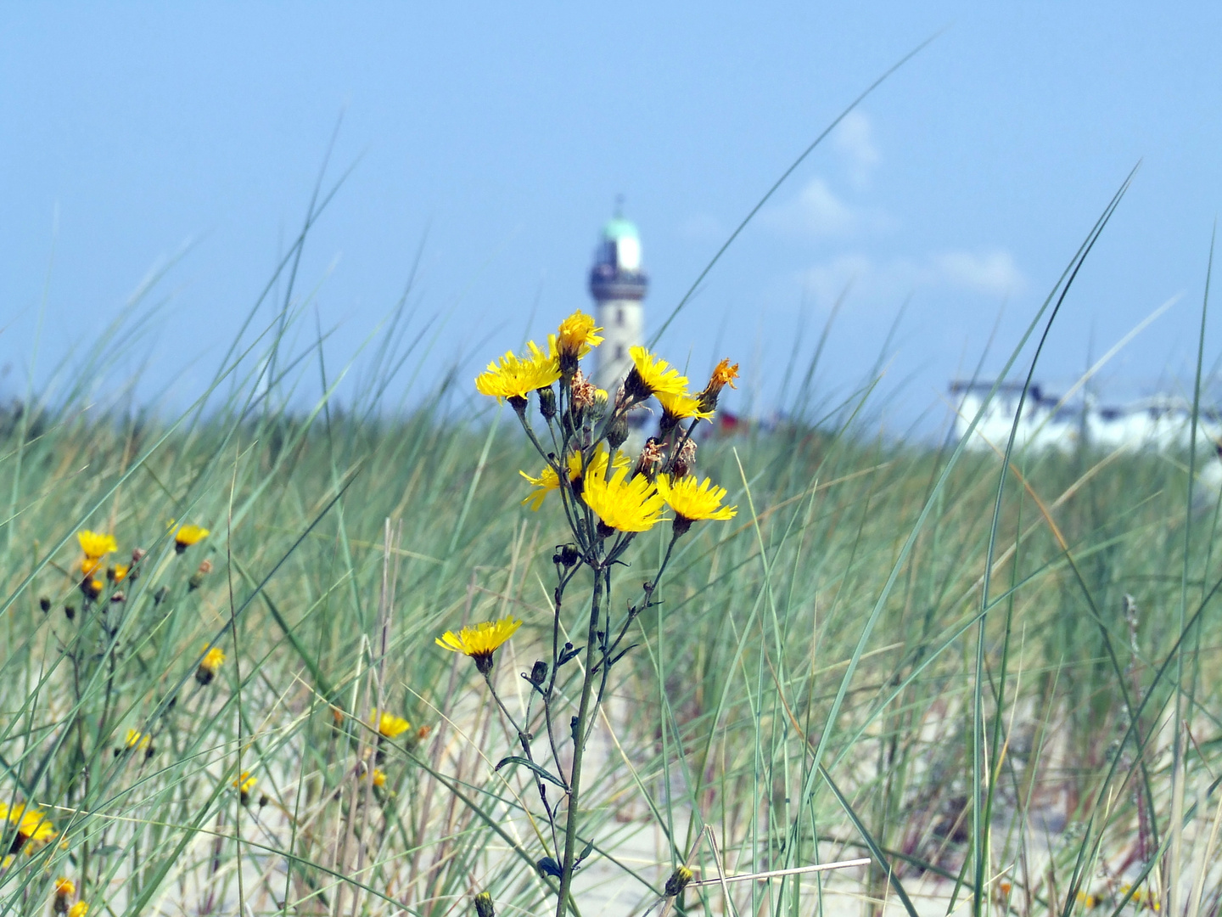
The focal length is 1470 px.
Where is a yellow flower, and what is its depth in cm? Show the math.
Position in the image: (574, 475)
Edge pixels: (522, 500), (625, 455)
Apparent span = √((625 − 522)² + (500 − 455)²) = 112 px
Real span ≈ 3.5 cm
Distance from the camera = focal length × real span / apparent span = 1470 × 3.5 / 112 = 45.9 cm
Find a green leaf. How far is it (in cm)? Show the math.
Position in the image: (532, 768)
Edge pixels: (501, 758), (567, 788)
Apparent span = √((567 − 501)² + (788 − 758)²) = 72 px
Real span ≈ 2.1 cm
Distance from the camera = focal length × real span / apparent span = 1470 × 2.1 / 72 = 42.9 cm
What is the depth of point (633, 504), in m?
0.426
